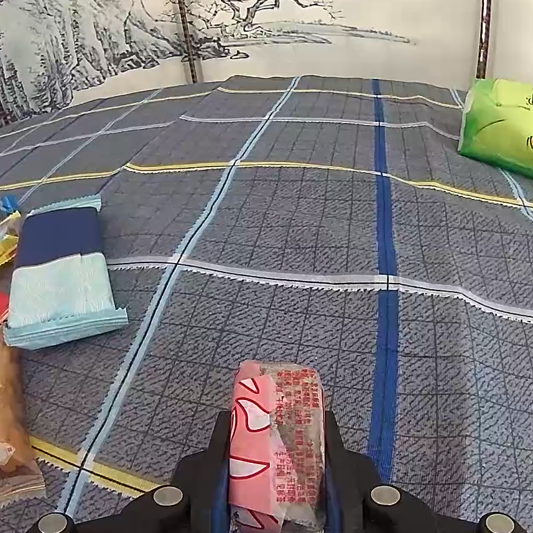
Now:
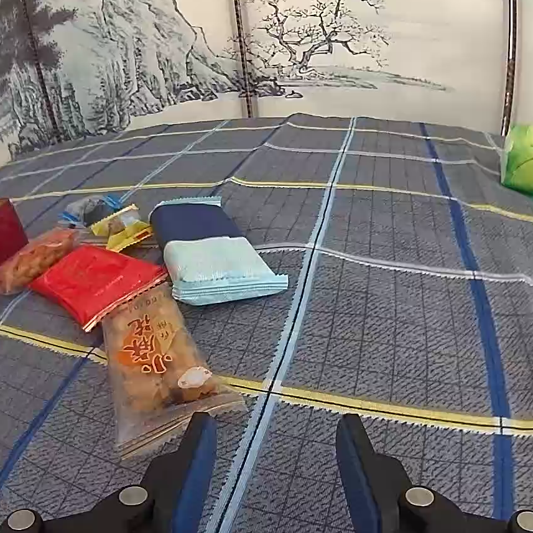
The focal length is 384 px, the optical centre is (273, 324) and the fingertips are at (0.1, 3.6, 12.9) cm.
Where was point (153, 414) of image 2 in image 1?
out of view
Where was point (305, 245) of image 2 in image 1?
[169, 259]
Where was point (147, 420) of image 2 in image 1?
out of view
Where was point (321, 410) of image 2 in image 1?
[128, 499]
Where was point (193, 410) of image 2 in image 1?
[1, 490]
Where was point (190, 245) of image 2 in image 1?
[33, 273]
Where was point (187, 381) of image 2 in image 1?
out of view
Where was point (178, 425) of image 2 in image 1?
out of view
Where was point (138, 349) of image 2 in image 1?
out of view
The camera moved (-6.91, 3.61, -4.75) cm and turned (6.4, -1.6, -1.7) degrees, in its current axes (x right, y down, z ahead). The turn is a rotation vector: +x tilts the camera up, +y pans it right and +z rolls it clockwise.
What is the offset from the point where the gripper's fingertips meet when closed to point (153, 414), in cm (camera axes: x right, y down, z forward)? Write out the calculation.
Match in image 1: out of view, so can't triangulate
Estimated depth ≈ 14.9 cm
Right of the camera ≈ -4.9 cm
Down from the camera ≈ 3.7 cm
Offset = (right, down, depth) − fingertips = (-4.9, 3.7, 14.9) − (0.1, 3.6, 12.9) = (-5.0, 0.1, 2.0) cm
Is that point where the fingertips would close? no
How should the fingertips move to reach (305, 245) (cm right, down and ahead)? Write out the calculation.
Match in image 1: (169, 259)
Lens distortion: small
With the camera's turn undone = (169, 259) rotated by (-6.4, 1.6, 1.7) degrees = (183, 300)
Parallax in x = 183 − 305 = -122 px
Pixels from centre = 183 − 273 = -90 px
Depth = (focal length × move right − pixels from centre × move ahead) ÷ parallax = (384 × (-6.91) − (-90) × (-4.75)) ÷ (-122) = (-2653.44 − 427.5) ÷ (-122) = -3080.94 ÷ (-122) = 25.3 cm
Right of the camera ≈ 2.2 cm
Down from the camera ≈ -5.3 cm
Offset = (right, down, depth) − fingertips = (2.2, -5.3, 25.3) − (0.1, 3.6, 12.9) = (2.1, -8.9, 12.4) cm
Is that point where the fingertips would close? no
